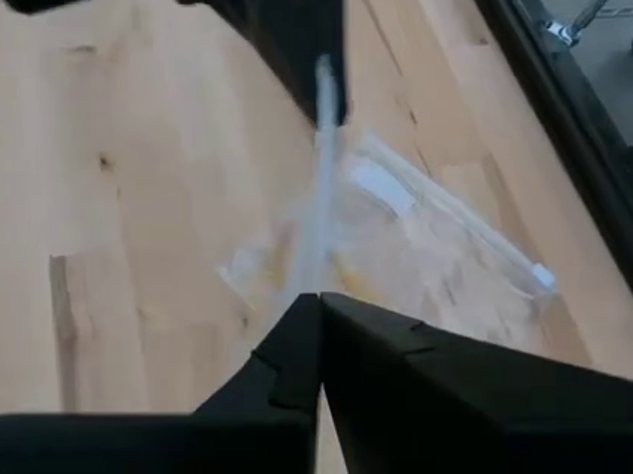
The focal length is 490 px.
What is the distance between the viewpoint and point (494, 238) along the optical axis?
1.095 ft

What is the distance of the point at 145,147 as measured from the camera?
30.4cm

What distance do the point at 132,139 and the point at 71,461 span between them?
0.30 meters

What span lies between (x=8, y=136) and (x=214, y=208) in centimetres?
13.9

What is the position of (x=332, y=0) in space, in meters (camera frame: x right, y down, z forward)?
(0.004, -0.065, 0.133)

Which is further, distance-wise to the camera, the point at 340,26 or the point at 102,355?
the point at 102,355

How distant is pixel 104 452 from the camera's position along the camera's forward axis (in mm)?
35

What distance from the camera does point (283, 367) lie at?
2.78 inches

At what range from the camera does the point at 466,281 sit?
316 millimetres

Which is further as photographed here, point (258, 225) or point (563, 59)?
point (563, 59)

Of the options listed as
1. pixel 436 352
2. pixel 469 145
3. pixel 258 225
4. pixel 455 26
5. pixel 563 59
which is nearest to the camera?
pixel 436 352

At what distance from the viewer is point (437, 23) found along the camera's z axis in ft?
1.33

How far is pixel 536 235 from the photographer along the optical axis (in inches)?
13.49

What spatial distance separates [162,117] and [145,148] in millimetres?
27

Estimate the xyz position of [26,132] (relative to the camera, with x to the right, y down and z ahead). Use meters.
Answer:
(-0.185, -0.067, 0.290)

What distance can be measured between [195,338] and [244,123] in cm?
14.9

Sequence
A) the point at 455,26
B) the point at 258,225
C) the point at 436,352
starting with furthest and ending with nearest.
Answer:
1. the point at 455,26
2. the point at 258,225
3. the point at 436,352

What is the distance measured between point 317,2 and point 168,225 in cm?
18.9

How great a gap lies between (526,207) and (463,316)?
0.324 ft

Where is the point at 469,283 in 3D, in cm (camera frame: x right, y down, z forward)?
(9.5, 2.9, 31.6)

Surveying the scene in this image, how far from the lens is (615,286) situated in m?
0.34

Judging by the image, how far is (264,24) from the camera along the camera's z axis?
0.433 ft
